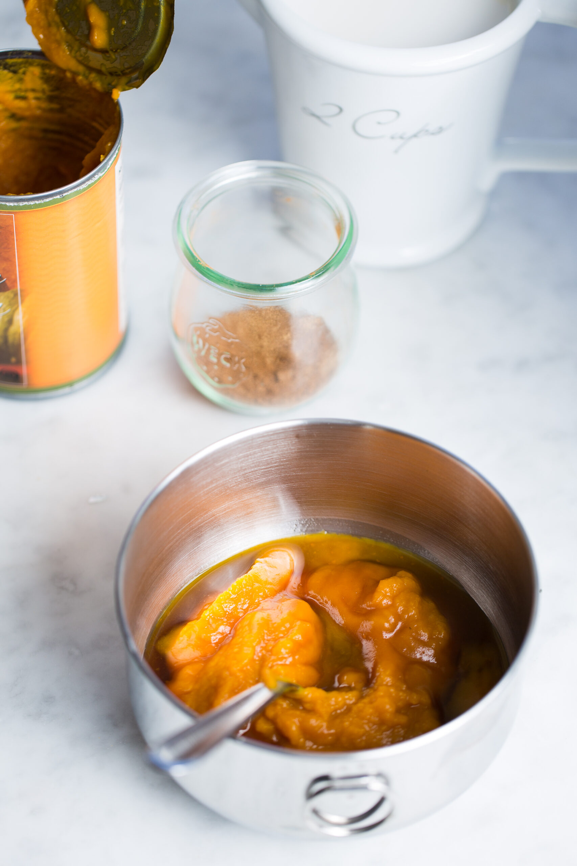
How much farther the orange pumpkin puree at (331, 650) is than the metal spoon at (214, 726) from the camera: 0.074 meters.
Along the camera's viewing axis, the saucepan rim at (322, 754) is 0.374 meters out.
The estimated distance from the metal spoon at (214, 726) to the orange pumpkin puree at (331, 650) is 0.083 meters.
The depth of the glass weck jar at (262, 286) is 0.497 meters.
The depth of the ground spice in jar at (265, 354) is 0.524 meters.
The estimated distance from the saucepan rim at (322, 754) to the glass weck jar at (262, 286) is 0.192 meters.
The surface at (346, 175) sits 0.558 meters from the camera.
